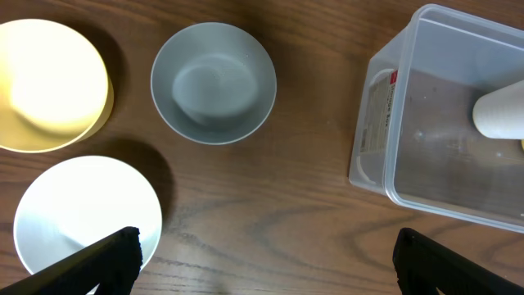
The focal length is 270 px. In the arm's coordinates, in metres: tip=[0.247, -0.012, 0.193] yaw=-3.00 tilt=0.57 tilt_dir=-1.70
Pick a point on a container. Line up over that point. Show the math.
Container: at (446, 171)
Where the gripper would land: (231, 193)
Error right in the picture ≈ 0.274 m
Error up in the picture ≈ 0.026 m
Picture right, in the arm's axes = (cos(yaw), sin(yaw)) = (cos(-3.00), sin(-3.00)) = (-0.990, -0.141)
Picture up, in the arm's axes = (-sin(yaw), cos(yaw)) = (0.141, -0.990)
Move = error right × picture right + error up × picture up = 0.274 × (-0.990, -0.141) + 0.026 × (0.141, -0.990) = (-0.268, -0.064) m
Goal = tip + move = (0.247, -0.012) + (-0.268, -0.064) = (-0.021, -0.076) m
Length of the move = √((-0.268)² + (-0.064)²) = 0.276 m
Lined up to begin with (within 0.02 m)? 0.276 ≥ 0.02, so no
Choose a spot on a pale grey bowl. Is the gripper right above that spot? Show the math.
Pale grey bowl: at (214, 76)
Where the gripper would land: (231, 193)
Error right in the picture ≈ -0.022 m
Error up in the picture ≈ 0.131 m
Picture right, in the arm's axes = (cos(yaw), sin(yaw)) = (cos(-3.00), sin(-3.00)) = (-0.990, -0.141)
Picture up, in the arm's axes = (-sin(yaw), cos(yaw)) = (0.141, -0.990)
Move = error right × picture right + error up × picture up = -0.022 × (-0.990, -0.141) + 0.131 × (0.141, -0.990) = (0.040, -0.127) m
Goal = tip + move = (0.247, -0.012) + (0.040, -0.127) = (0.287, -0.139) m
Length of the move = √(0.040² + (-0.127)²) = 0.133 m
Lined up (within 0.02 m)? 0.133 ≥ 0.02, so no
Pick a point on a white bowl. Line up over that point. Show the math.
White bowl: at (90, 197)
Where the gripper would land: (231, 193)
Error right in the picture ≈ -0.145 m
Error up in the picture ≈ -0.004 m
Picture right, in the arm's axes = (cos(yaw), sin(yaw)) = (cos(-3.00), sin(-3.00)) = (-0.990, -0.141)
Picture up, in the arm's axes = (-sin(yaw), cos(yaw)) = (0.141, -0.990)
Move = error right × picture right + error up × picture up = -0.145 × (-0.990, -0.141) + (-0.004) × (0.141, -0.990) = (0.143, 0.024) m
Goal = tip + move = (0.247, -0.012) + (0.143, 0.024) = (0.390, 0.012) m
Length of the move = √(0.143² + 0.024²) = 0.145 m
Lined up to begin with (within 0.02 m)? 0.145 ≥ 0.02, so no
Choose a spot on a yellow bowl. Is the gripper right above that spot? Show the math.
Yellow bowl: at (55, 83)
Where the gripper would land: (231, 193)
Error right in the picture ≈ -0.186 m
Error up in the picture ≈ 0.115 m
Picture right, in the arm's axes = (cos(yaw), sin(yaw)) = (cos(-3.00), sin(-3.00)) = (-0.990, -0.141)
Picture up, in the arm's axes = (-sin(yaw), cos(yaw)) = (0.141, -0.990)
Move = error right × picture right + error up × picture up = -0.186 × (-0.990, -0.141) + 0.115 × (0.141, -0.990) = (0.200, -0.088) m
Goal = tip + move = (0.247, -0.012) + (0.200, -0.088) = (0.447, -0.100) m
Length of the move = √(0.200² + (-0.088)²) = 0.219 m
Lined up (within 0.02 m)? 0.219 ≥ 0.02, so no
